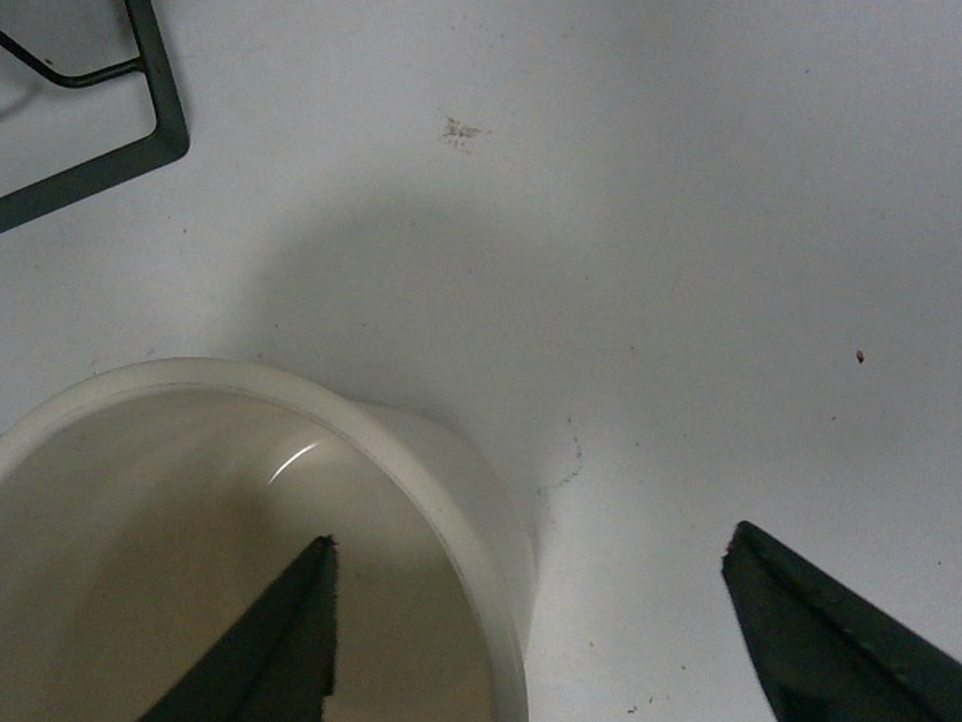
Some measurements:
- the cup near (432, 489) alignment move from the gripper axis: 1.0 cm to the left, then 1.6 cm up.
